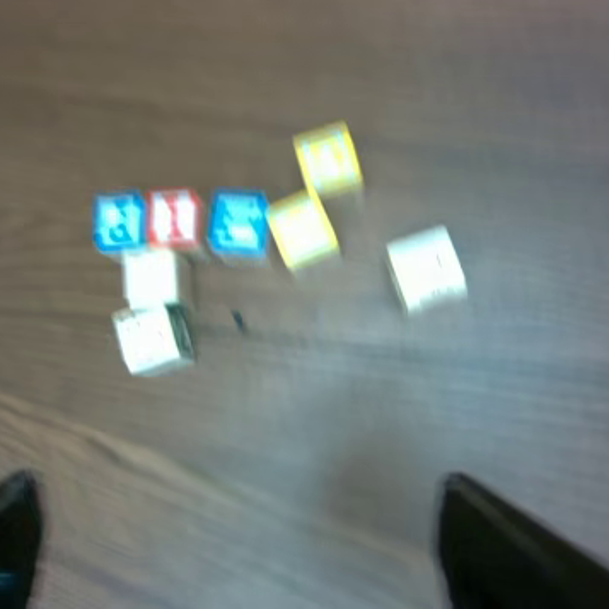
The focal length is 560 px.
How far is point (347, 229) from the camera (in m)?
0.317
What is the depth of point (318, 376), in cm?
30.6
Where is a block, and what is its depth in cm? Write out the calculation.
Pixel: (425, 270)
Edges: (414, 236), (436, 302)
Span in pixels = sqrt((436 - 414)^2 + (302 - 236)^2) = 70 px
Actual span ≈ 3.5 cm
Distance from the camera = focal length * actual span / span in pixels = 560 * 3.5 / 70 = 28.0 cm
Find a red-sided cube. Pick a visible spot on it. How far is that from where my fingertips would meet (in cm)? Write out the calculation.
Where the fingertips would meet: at (236, 502), depth ≈ 9.5 cm
Red-sided cube: at (176, 208), depth ≈ 31.3 cm
Forward = object depth - fingertip depth = 31.3 - 9.5 = 21.8 cm
Right of the fingertips ≈ -3.4 cm
Down from the fingertips ≈ -8.6 cm
Total distance = sqrt(forward^2 + right^2 + down^2) = sqrt(21.8^2 + (-3.4)^2 + (-8.6)^2) = 23.7 cm
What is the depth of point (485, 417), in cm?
28.0
